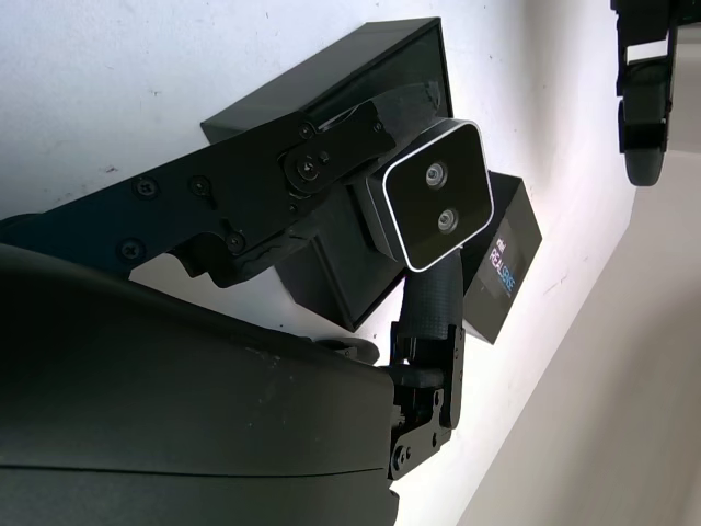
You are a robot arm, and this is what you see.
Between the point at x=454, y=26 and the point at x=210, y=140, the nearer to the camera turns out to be the point at x=210, y=140.
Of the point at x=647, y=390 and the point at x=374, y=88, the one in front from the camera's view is the point at x=374, y=88.
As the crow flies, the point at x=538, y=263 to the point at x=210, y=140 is forty-three centimetres.
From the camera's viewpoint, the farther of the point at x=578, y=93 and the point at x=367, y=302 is the point at x=578, y=93.
